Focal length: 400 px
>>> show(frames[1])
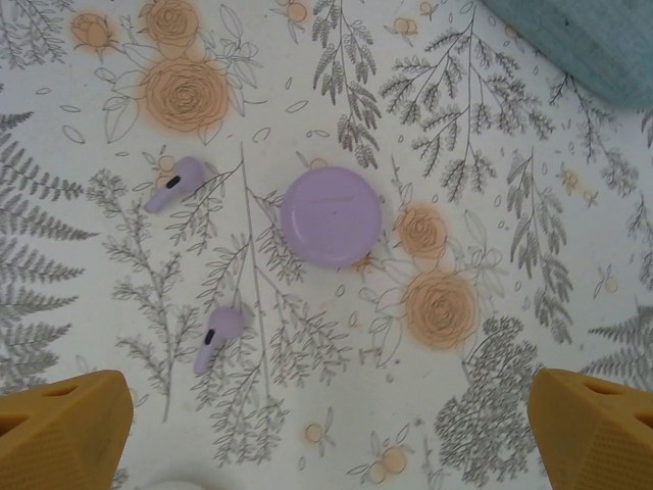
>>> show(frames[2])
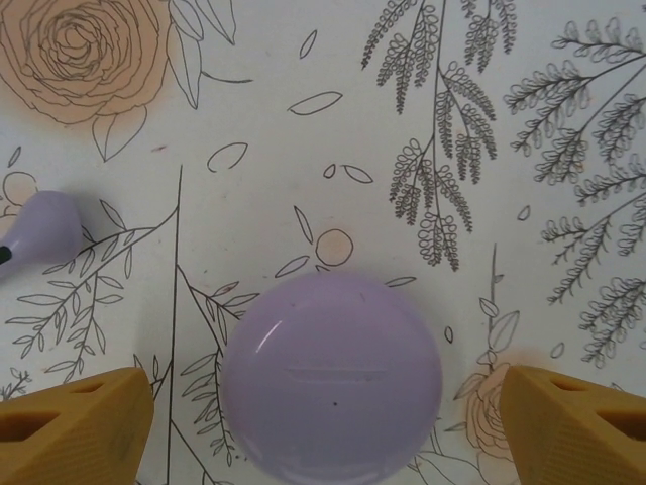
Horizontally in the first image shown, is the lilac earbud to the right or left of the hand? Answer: left
